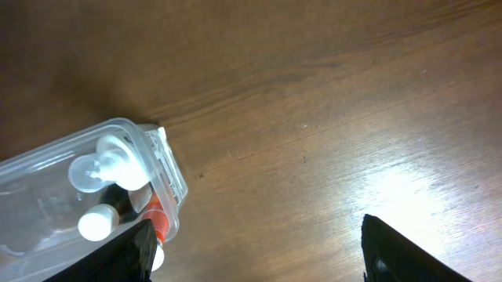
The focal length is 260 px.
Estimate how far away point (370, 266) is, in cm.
8.5
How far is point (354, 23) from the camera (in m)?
0.321
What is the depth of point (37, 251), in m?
0.366
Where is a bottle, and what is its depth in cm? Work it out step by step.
Location: (121, 207)
Opposite edges: (100, 196), (129, 222)
Size in the image = √((129 - 100)² + (222 - 196)²) = 39 px
Actual size ≈ 4.1 cm
Distance = focal length × actual size / size in the image = 260 × 4.1 / 39 = 27.3 cm
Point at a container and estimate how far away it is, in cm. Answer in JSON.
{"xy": [44, 204], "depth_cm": 35.6}
